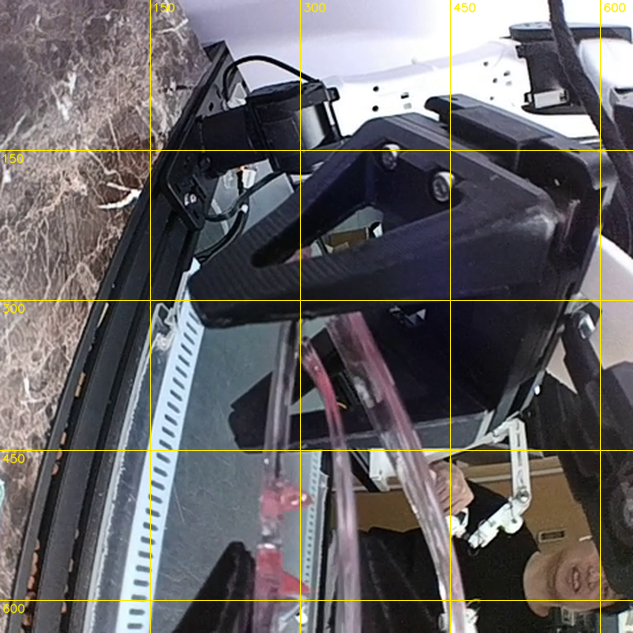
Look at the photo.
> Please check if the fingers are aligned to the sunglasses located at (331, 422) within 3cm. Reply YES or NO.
YES.
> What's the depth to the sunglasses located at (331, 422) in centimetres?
12.1
